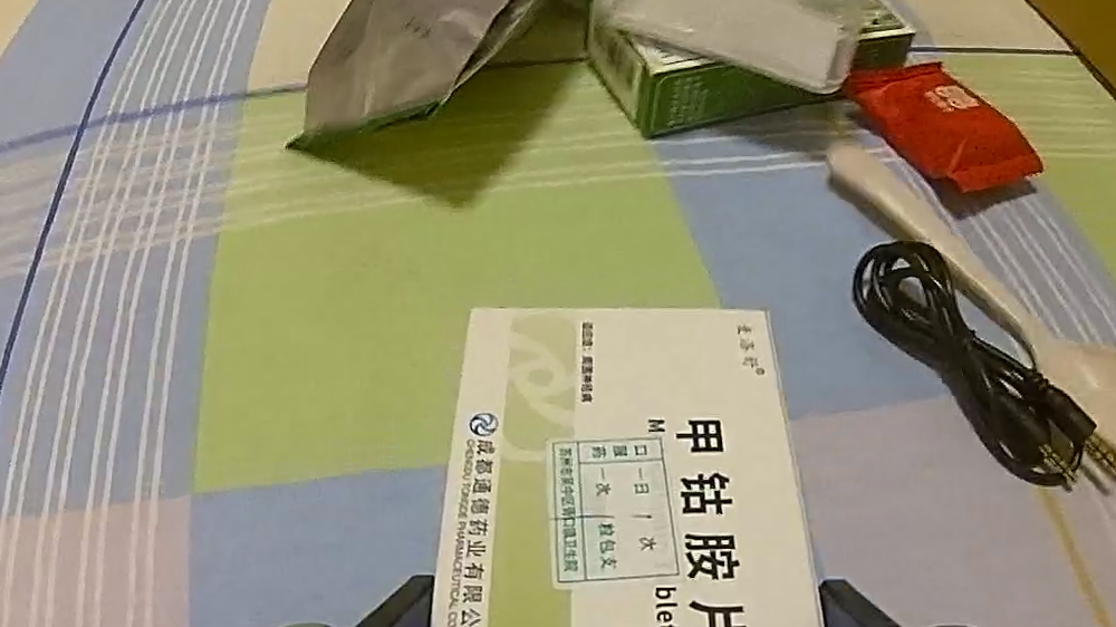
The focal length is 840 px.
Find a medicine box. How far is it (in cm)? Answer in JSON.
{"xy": [629, 562], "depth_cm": 14.5}
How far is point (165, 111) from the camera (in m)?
0.27
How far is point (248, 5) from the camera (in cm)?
31.2
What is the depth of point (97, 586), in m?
0.17
